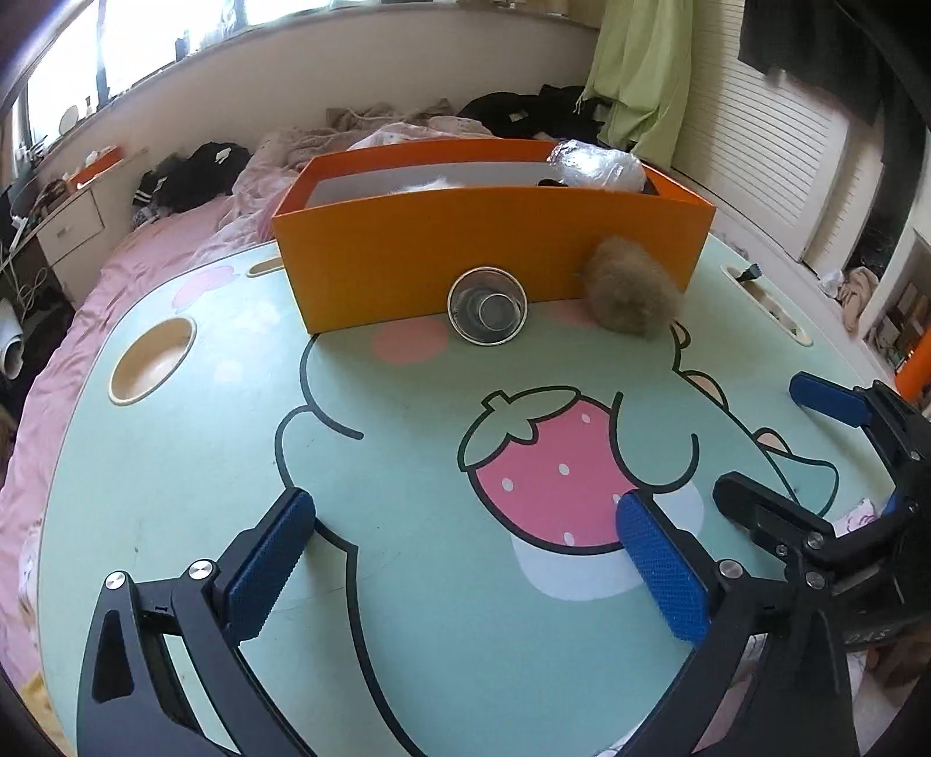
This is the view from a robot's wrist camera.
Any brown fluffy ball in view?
Yes.
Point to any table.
(x=175, y=495)
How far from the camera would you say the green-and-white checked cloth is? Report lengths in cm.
This image doesn't seem to have a green-and-white checked cloth in it.
